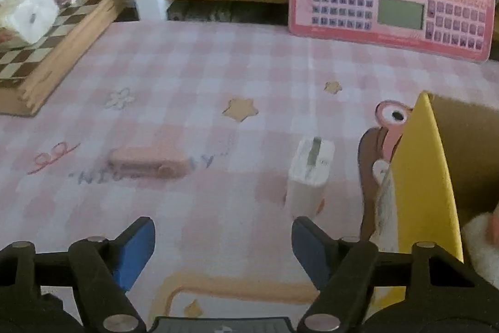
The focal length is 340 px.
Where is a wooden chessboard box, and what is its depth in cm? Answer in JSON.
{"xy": [43, 66], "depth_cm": 38.3}
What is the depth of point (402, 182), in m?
0.201
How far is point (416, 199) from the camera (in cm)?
17.2
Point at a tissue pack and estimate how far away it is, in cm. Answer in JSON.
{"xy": [10, 13], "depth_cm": 36.1}
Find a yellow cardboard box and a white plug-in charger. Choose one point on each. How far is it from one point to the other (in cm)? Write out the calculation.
Yellow cardboard box: pixel (423, 185), depth ≈ 16.5 cm
White plug-in charger: pixel (309, 178), depth ≈ 23.2 cm
Gap across the image ≈ 5.0 cm
Depth gap = 23.2 - 16.5 = 6.7 cm
Distance = sqrt(gap across the image^2 + depth gap^2) = sqrt(5.0^2 + 6.7^2) = 8.4 cm
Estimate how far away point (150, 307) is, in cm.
22.4
